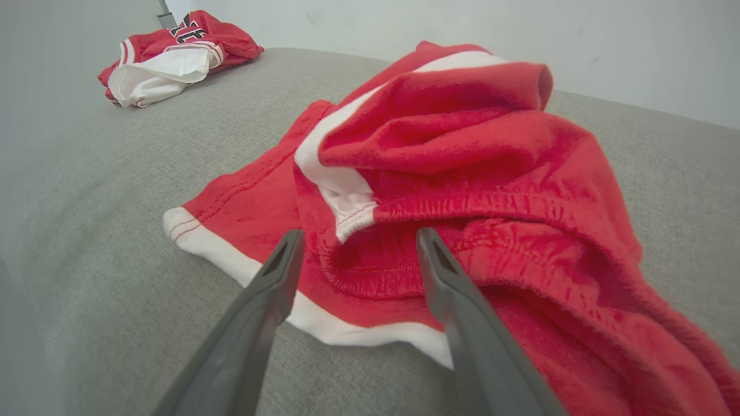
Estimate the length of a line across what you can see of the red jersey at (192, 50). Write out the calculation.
Actual size ~ 20.1 cm
Edges: (103, 86), (242, 30)
Size in the image = sqrt((242 - 103)**2 + (86 - 30)**2) = 150 px
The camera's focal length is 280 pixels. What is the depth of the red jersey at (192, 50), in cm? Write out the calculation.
Depth = focal length * actual size / size in the image = 280 * 20.1 / 150 = 37.5 cm
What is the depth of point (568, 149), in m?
0.129
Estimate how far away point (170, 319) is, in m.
0.147
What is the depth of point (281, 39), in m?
0.727
